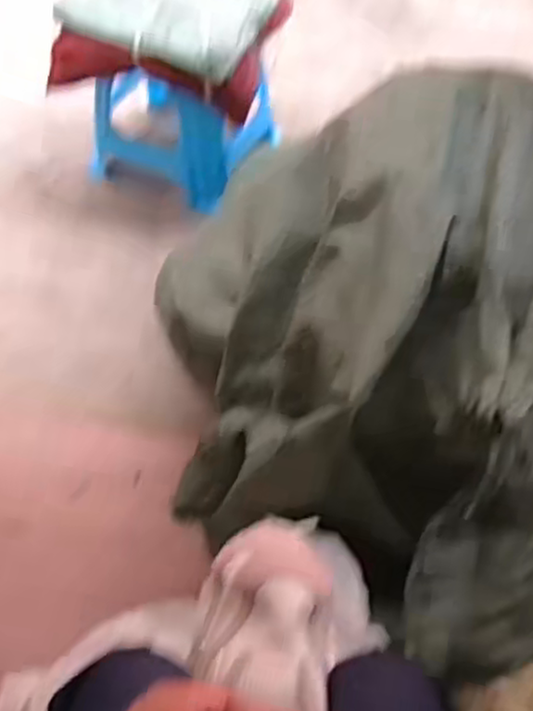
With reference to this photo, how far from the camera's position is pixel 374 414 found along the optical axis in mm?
858

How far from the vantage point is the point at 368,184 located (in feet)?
2.770

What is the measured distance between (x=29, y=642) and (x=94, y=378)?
16.38 inches

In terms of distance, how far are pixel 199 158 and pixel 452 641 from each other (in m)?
0.994

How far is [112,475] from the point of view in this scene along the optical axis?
110.2 centimetres

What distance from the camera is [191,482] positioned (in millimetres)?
850

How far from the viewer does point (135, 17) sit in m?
1.333

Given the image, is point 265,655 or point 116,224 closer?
point 265,655

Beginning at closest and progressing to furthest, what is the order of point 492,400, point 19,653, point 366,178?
point 492,400 < point 366,178 < point 19,653

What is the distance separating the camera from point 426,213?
32.01 inches

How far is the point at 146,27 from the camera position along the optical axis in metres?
1.318

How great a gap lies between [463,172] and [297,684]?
65.0 cm

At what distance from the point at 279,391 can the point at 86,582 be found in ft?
1.410

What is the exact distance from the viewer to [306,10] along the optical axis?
83.19 inches

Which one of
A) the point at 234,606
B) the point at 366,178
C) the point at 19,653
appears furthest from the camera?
the point at 19,653

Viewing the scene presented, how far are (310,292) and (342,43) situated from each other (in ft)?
4.590

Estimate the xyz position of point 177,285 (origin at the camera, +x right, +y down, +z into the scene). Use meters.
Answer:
(-0.110, -0.086, 0.925)

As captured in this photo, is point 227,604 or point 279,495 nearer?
point 227,604

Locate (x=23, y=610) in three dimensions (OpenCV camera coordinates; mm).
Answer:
(-335, 353, 1006)

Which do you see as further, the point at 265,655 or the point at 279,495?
the point at 279,495

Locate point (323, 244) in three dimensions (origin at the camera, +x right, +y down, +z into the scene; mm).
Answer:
(65, -126, 854)

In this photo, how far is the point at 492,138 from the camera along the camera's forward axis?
0.944 m

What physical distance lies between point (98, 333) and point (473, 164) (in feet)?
2.217
